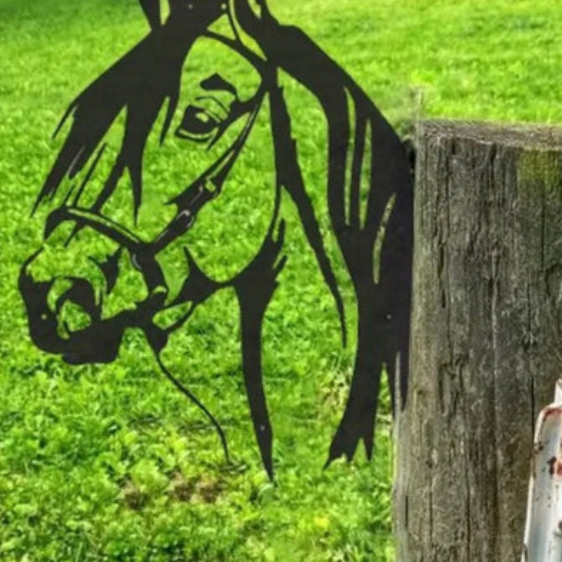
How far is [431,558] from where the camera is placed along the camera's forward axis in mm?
1648

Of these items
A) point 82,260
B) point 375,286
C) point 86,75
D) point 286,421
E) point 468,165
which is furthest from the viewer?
point 86,75

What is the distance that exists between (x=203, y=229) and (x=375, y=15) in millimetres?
5934

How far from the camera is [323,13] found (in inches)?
415

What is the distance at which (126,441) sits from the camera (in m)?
3.65

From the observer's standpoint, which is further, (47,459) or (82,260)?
(82,260)

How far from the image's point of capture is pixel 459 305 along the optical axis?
4.83ft

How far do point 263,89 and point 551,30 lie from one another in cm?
759

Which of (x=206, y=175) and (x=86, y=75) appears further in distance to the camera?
(x=86, y=75)

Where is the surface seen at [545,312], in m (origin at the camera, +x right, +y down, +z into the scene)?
(0.34, 0.04, 1.43)

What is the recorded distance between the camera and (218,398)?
3.86 meters

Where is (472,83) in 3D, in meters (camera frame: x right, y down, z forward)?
(1.26, -1.29, 7.19)

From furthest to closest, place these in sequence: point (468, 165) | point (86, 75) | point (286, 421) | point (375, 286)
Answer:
1. point (86, 75)
2. point (286, 421)
3. point (375, 286)
4. point (468, 165)

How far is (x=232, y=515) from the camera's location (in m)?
3.28

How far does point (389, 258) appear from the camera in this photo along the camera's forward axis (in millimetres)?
1689

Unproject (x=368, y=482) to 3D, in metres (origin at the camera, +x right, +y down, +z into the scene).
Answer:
(0.27, 0.62, 3.43)

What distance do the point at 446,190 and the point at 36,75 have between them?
819cm

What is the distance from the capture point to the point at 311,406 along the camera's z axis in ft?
12.2

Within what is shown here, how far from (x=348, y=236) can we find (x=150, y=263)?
1.19 feet

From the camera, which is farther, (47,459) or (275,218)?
(47,459)

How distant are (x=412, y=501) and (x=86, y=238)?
12.5 ft

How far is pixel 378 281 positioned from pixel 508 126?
0.35 metres

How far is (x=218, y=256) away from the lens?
15.5 ft
